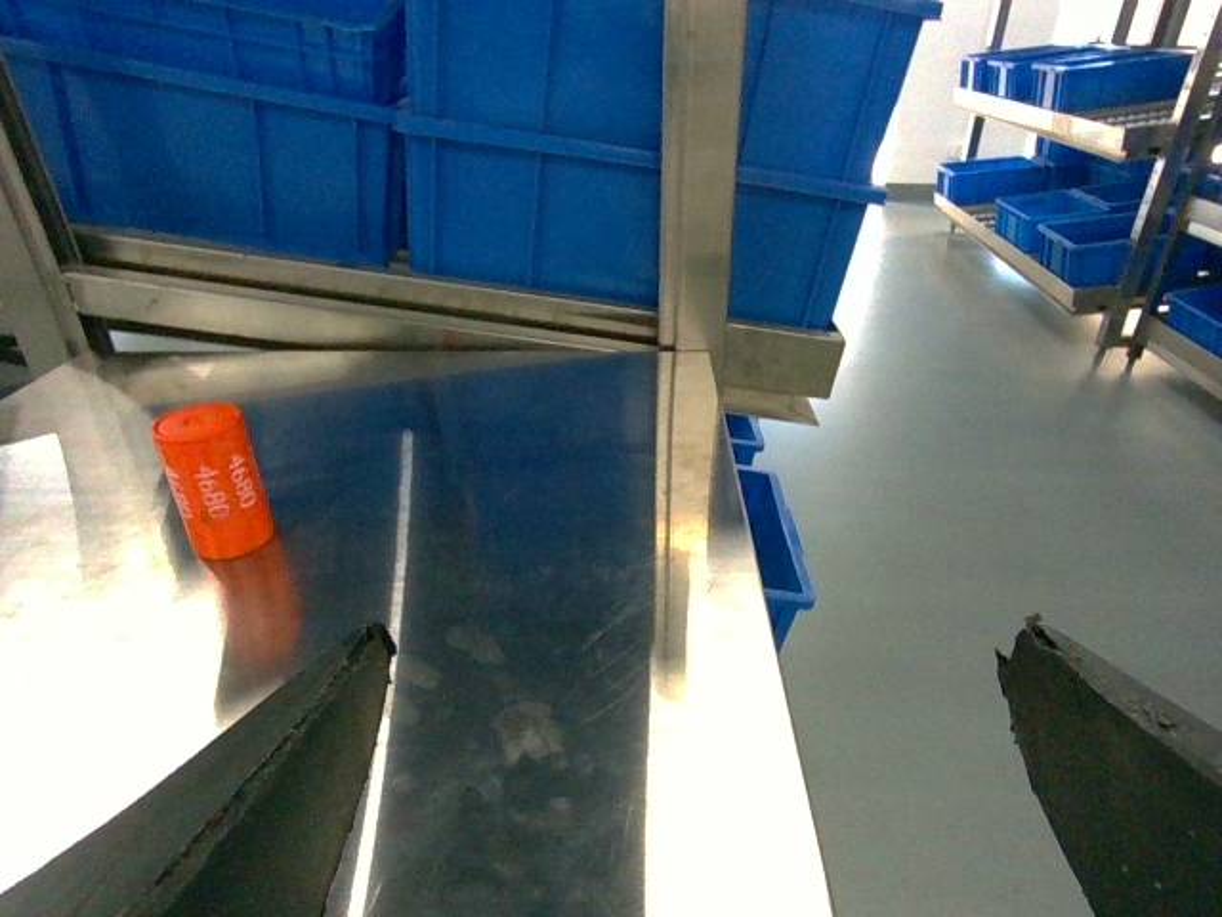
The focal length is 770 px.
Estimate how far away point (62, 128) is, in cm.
78.4
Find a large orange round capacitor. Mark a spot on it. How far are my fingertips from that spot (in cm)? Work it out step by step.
Where the fingertips would meet: pixel (690, 649), depth ≈ 10.1 cm
Large orange round capacitor: pixel (201, 440), depth ≈ 42.2 cm
Ahead = object depth − fingertip depth = 42.2 − 10.1 = 32.1 cm
Right of the fingertips ≈ -24.1 cm
Down from the fingertips ≈ -4.2 cm
Total distance = √(ahead² + right² + down²) = √(32.1² + (-24.1)² + (-4.2)²) = 40.4 cm
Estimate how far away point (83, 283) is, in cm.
73.3
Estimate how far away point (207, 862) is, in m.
0.07
